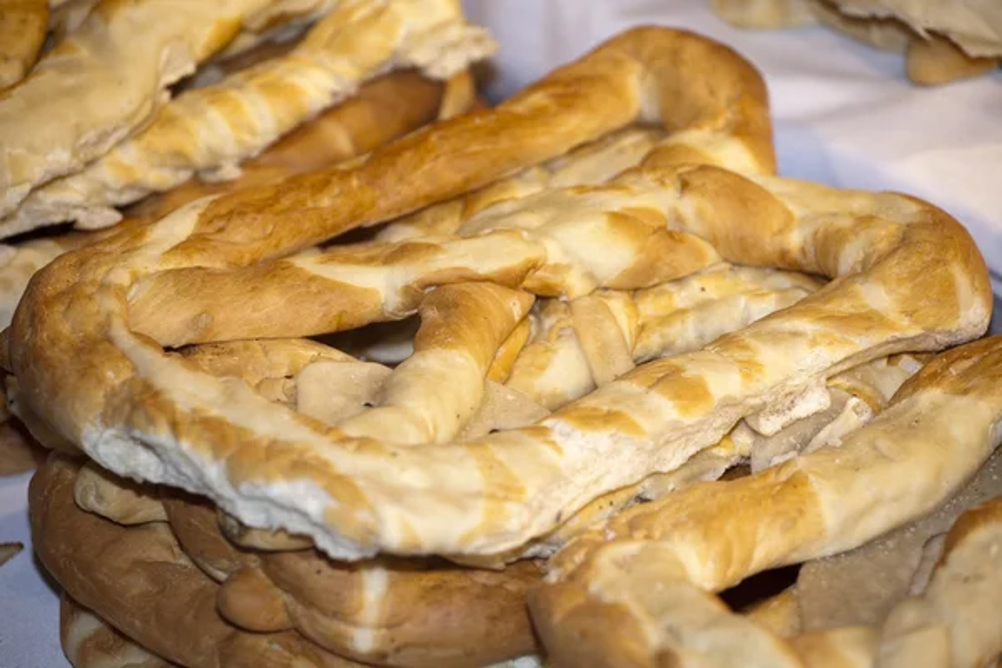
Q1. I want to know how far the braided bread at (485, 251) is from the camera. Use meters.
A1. 0.566 m

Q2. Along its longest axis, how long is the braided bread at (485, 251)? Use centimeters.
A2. 27.0 cm

